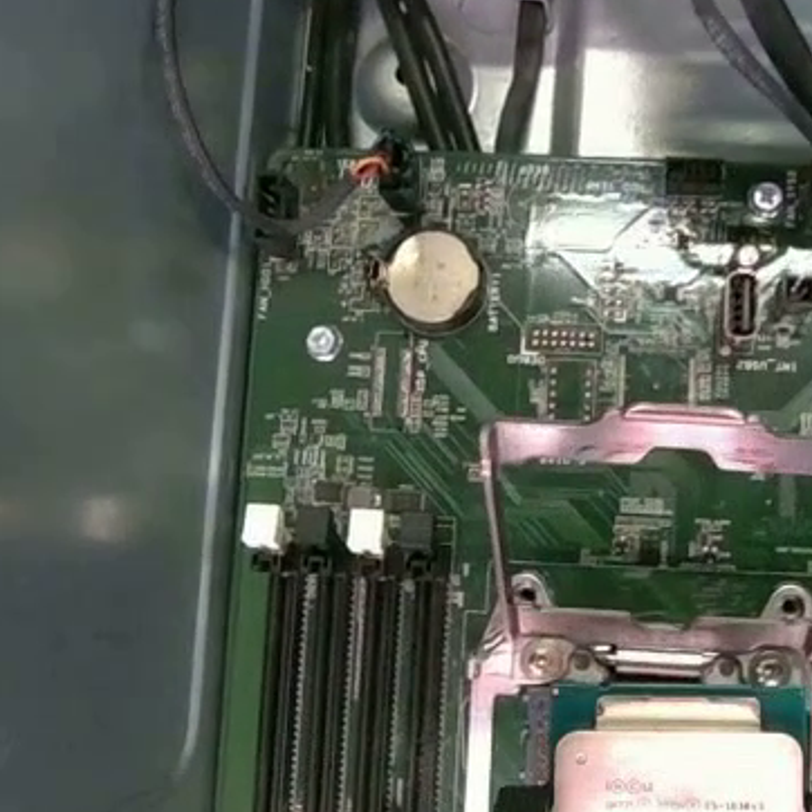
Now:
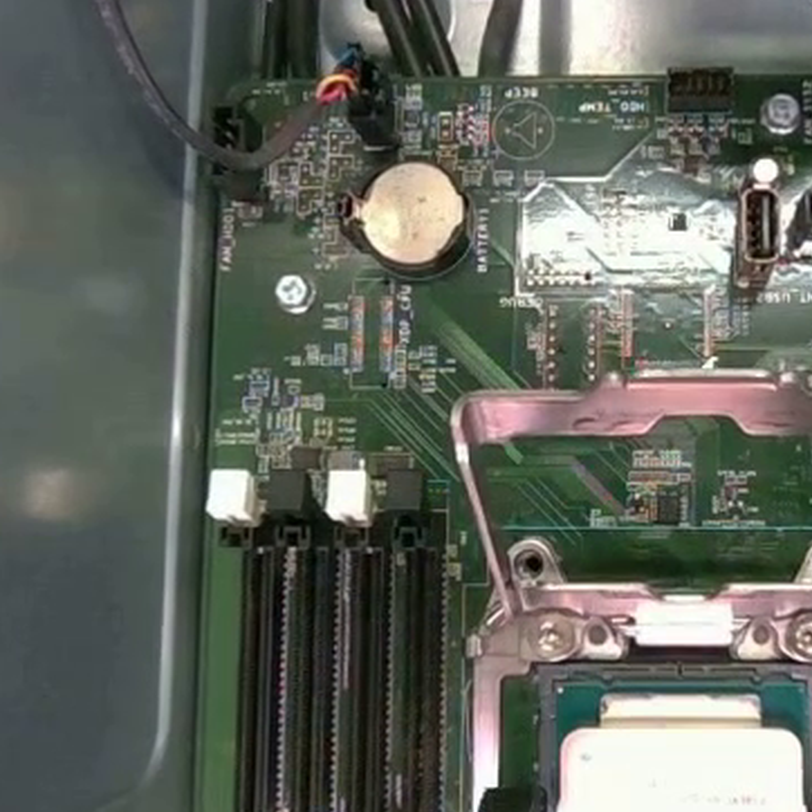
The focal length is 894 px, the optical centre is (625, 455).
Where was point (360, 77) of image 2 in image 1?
[391, 157]
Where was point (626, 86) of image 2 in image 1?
[629, 168]
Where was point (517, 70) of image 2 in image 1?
[530, 145]
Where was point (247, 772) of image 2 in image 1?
[265, 771]
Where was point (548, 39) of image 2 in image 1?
[560, 116]
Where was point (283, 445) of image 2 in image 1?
[308, 478]
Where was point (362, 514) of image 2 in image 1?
[378, 548]
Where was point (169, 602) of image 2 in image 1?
[202, 617]
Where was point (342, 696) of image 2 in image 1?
[352, 706]
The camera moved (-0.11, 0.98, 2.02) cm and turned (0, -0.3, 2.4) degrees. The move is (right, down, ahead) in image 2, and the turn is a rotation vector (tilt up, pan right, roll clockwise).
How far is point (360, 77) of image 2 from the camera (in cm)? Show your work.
Match in image 1: (391, 157)
Lens distortion: small
Without the rotation = (391, 157) rotated by (0, 0.3, -2.4) degrees = (384, 167)
Disparity in y = 167 - 77 = 90 px
Pixels from centre = 167 - 455 = -288 px
Depth = (focal length · move down - pixels from centre · move ahead) / disparity = (894 · 0.98 - (-288) · 2.02) / 90 = (876.12 - (-581.76)) / 90 = 1457.88 / 90 = 16.2 cm
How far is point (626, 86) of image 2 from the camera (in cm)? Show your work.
Match in image 1: (629, 168)
Lens distortion: small
Without the rotation = (629, 168) rotated by (0, 0.3, -2.4) degrees = (622, 168)
Disparity in y = 168 - 86 = 82 px
Pixels from centre = 168 - 455 = -287 px
Depth = (focal length · move down - pixels from centre · move ahead) / disparity = (894 · 0.98 - (-287) · 2.02) / 82 = (876.12 - (-579.74)) / 82 = 1455.86 / 82 = 17.8 cm
